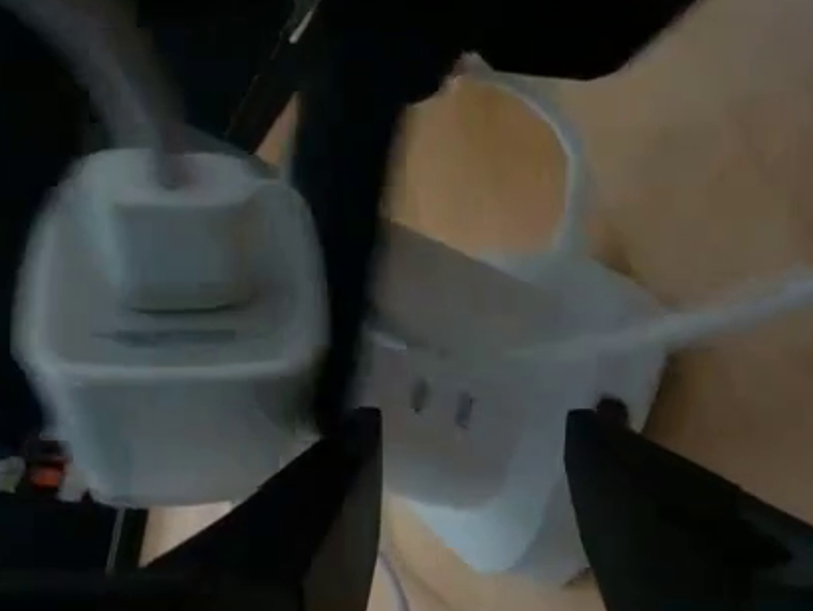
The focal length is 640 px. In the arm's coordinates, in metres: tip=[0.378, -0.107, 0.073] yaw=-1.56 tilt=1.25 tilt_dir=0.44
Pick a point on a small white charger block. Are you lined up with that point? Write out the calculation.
Small white charger block: at (171, 389)
Going straight down, the gripper lands at: (470, 440)
Error right in the picture ≈ 0.002 m
Error up in the picture ≈ -0.011 m (as if seen from straight overhead; perspective puts the point's pixel above the landing spot)
Picture right, in the arm's axes = (cos(yaw), sin(yaw)) = (cos(-1.56), sin(-1.56)) = (0.011, -1.000)
Picture up, in the arm's axes = (-sin(yaw), cos(yaw)) = (1.000, 0.011)
Move = error right × picture right + error up × picture up = 0.002 × (0.011, -1.000) + (-0.011) × (1.000, 0.011) = (-0.011, -0.002) m
Goal = tip + move = (0.378, -0.107) + (-0.011, -0.002) = (0.367, -0.109) m
Distance to move = √((-0.011)² + (-0.002)²) = 0.011 m
Lined up (within 0.02 m)? 0.011 < 0.02, so yes
